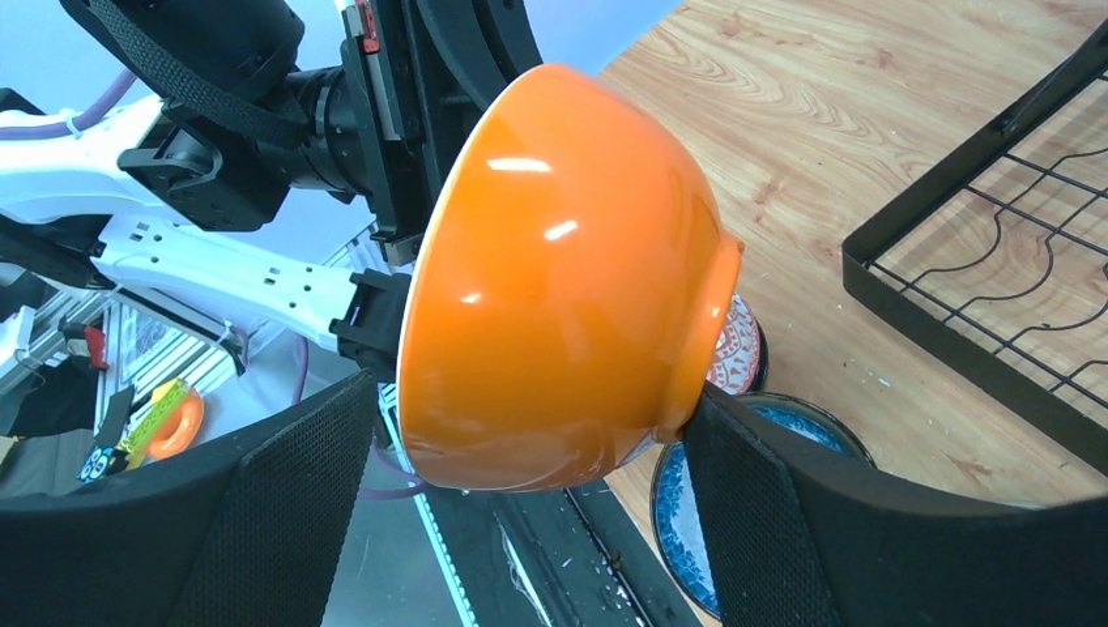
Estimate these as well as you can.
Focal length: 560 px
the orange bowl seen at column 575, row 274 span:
9.0 centimeters
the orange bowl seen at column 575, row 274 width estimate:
6.2 centimeters
